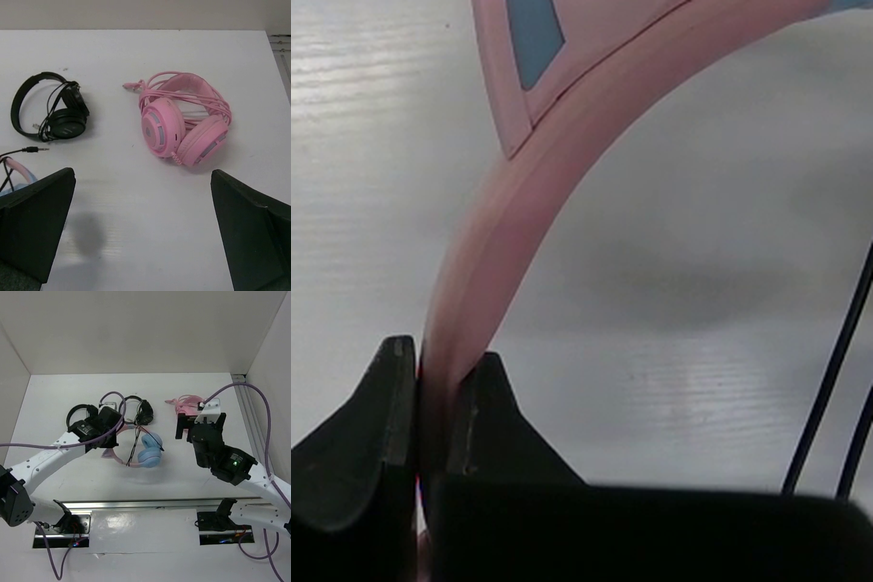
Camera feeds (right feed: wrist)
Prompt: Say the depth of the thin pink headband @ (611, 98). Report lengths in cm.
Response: about 11.9 centimeters

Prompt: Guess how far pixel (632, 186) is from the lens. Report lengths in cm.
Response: about 28.8 centimeters

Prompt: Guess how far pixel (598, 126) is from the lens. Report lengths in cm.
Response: about 12.1 centimeters

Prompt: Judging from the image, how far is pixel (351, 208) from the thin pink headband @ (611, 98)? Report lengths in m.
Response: about 0.175 meters

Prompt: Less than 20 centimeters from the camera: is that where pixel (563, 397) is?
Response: no

